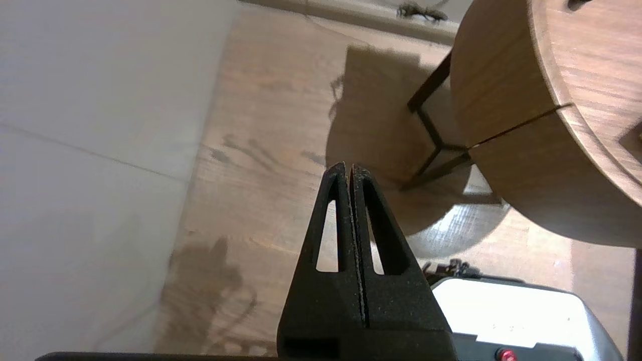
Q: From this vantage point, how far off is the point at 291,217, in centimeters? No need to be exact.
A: 81 cm
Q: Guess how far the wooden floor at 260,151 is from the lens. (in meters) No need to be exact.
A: 0.81 m
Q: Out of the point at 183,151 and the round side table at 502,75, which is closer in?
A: the round side table at 502,75
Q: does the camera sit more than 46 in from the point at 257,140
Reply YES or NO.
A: NO
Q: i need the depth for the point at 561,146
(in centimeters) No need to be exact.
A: 28 cm
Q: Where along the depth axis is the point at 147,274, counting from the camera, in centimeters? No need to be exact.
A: 69 cm
